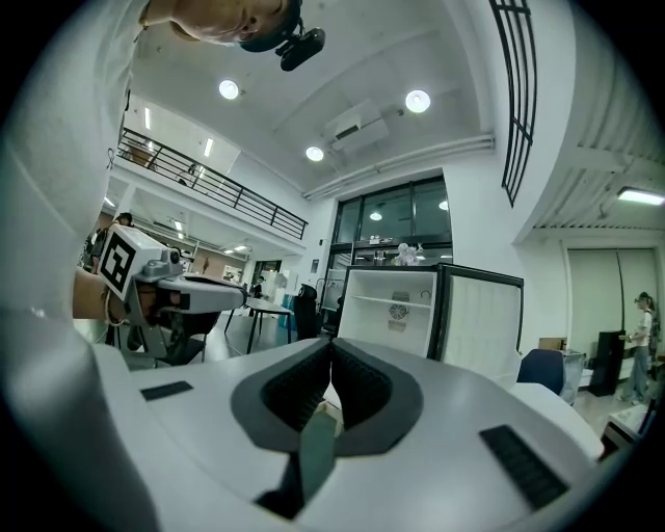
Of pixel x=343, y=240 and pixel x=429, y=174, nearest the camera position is pixel x=429, y=174.
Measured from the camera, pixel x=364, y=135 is 11 feet away.
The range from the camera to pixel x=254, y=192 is 14 feet.
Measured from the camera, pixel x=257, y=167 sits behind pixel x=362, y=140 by 3 feet.
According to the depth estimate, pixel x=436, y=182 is 11 feet from the camera.
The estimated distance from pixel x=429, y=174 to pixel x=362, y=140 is 7 feet.
